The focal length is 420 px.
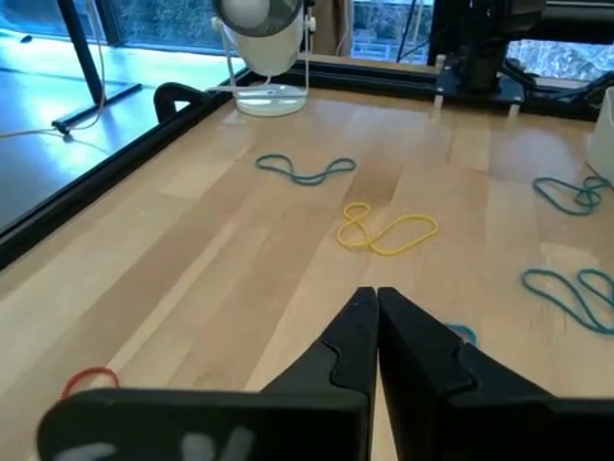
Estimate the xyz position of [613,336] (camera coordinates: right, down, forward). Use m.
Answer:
(0.216, 0.075, 0.280)

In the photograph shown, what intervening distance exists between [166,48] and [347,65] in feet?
11.099

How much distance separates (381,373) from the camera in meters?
0.094

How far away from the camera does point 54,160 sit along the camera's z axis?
93.13 inches

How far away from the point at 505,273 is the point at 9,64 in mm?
4514

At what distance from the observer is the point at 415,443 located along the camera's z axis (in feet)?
0.234

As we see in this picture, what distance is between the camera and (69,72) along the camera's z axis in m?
3.508

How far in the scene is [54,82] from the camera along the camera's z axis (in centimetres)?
340.4

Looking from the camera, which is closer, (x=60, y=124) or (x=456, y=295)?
(x=456, y=295)

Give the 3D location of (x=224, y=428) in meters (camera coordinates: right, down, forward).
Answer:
(-0.007, 0.017, 0.035)

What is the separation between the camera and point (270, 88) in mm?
628

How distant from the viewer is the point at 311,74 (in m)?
0.675

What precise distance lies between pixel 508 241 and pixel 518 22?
340 mm

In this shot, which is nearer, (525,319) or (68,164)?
(525,319)

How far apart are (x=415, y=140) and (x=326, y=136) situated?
11.4cm

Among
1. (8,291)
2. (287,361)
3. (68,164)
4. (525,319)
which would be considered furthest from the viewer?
(68,164)

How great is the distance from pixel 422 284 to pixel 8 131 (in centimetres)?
316.5

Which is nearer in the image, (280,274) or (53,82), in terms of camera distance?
(280,274)

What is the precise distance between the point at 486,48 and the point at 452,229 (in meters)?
0.330

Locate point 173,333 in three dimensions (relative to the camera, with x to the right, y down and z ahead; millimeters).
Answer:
(-94, 73, 294)

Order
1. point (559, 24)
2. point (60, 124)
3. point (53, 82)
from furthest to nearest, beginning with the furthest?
point (53, 82)
point (60, 124)
point (559, 24)

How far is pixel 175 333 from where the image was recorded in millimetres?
294

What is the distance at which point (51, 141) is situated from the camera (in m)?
2.568
